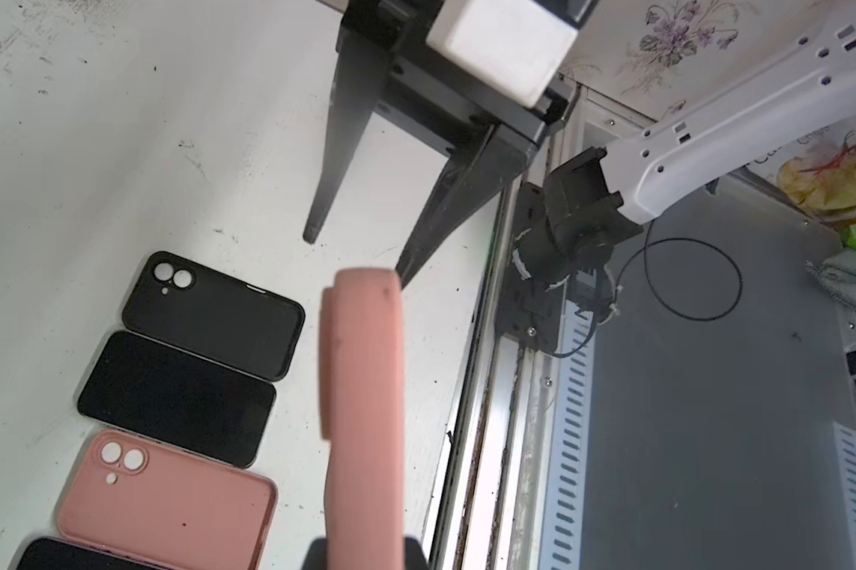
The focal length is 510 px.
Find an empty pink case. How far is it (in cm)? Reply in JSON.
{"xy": [168, 507], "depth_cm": 39.1}
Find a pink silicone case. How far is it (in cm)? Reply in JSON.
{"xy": [363, 457], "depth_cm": 7.3}
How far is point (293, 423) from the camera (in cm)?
44.4
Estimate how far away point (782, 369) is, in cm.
62.6
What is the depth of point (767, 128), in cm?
37.1
